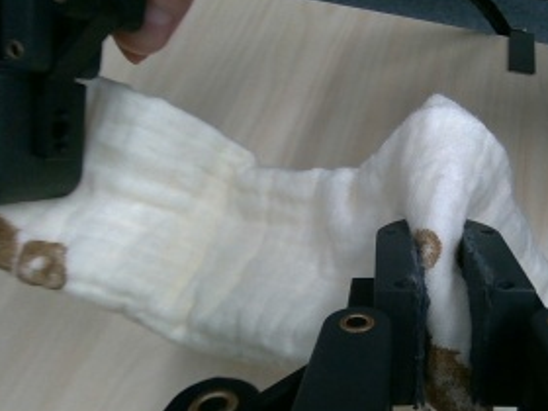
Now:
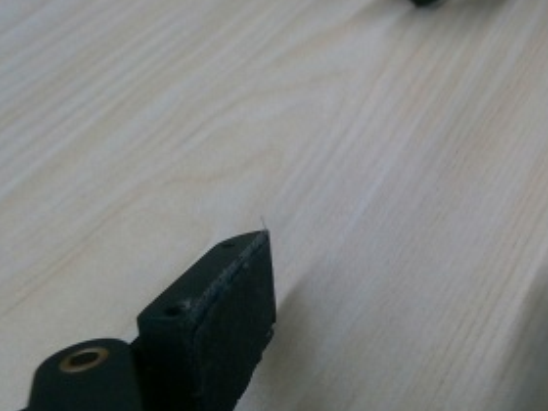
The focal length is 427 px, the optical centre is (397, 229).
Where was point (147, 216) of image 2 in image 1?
out of view
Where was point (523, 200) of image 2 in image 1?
hidden
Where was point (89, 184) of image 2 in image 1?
out of view
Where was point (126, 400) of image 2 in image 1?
on the gripper
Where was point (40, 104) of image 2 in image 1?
out of view
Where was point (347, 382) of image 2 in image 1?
out of view
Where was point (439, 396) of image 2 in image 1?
out of view
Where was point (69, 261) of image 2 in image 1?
out of view
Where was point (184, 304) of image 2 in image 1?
on the gripper
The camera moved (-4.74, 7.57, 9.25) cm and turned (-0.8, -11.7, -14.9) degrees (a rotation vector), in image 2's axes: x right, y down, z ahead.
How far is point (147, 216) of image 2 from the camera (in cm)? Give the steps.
Match in image 1: out of view, so can't triangulate
Depth by eye ≈ 12.0 cm
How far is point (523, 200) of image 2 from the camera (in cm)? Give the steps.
Match in image 1: hidden, so can't triangulate
Depth by eye ≈ 12.2 cm
